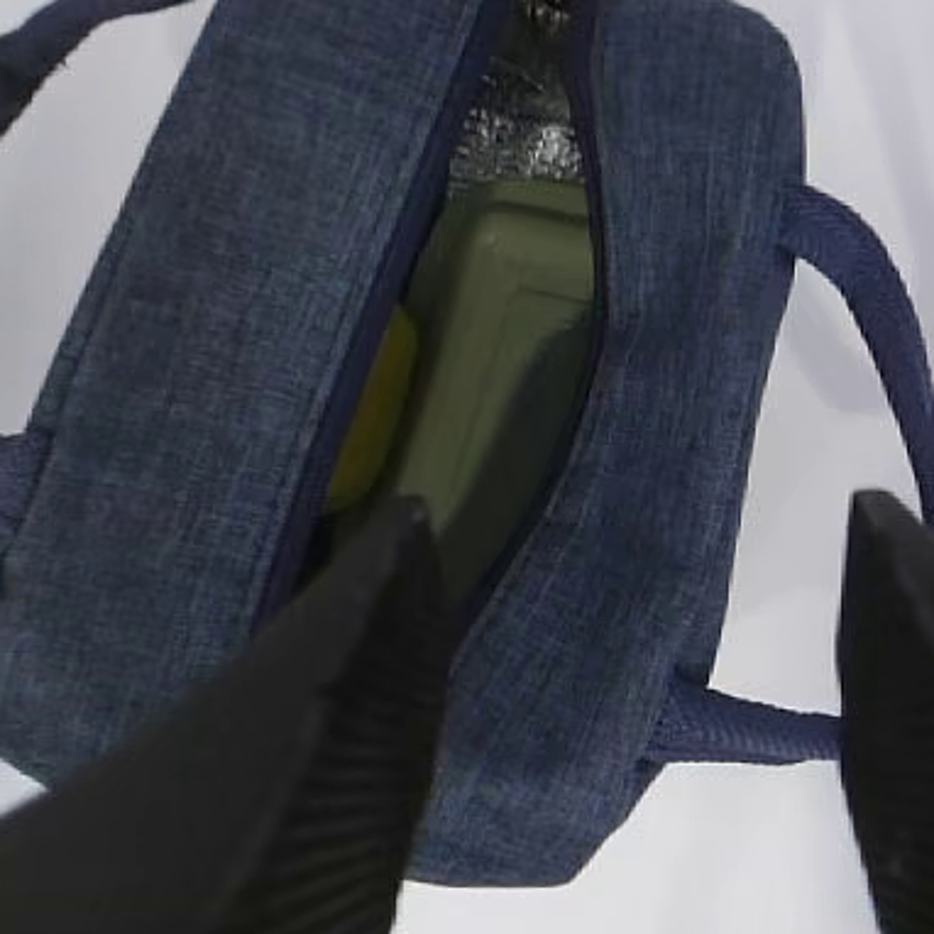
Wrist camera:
tool tip to the bag at 216,223 along axis: 12.9 centimeters
